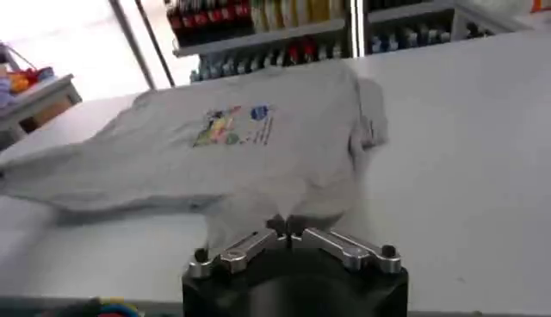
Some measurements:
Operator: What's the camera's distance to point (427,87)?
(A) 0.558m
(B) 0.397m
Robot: A
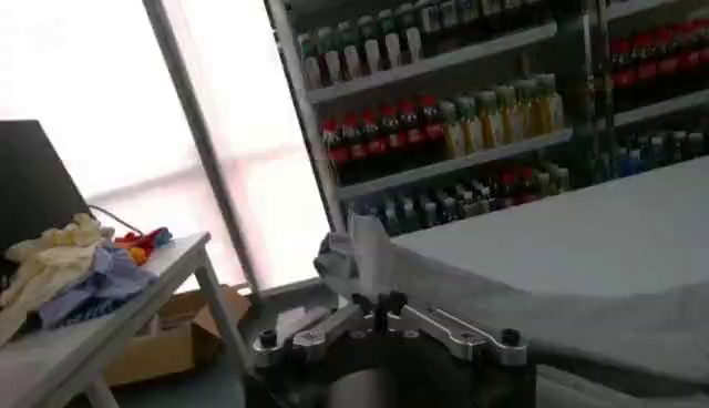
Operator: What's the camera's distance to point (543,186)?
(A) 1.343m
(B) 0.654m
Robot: A
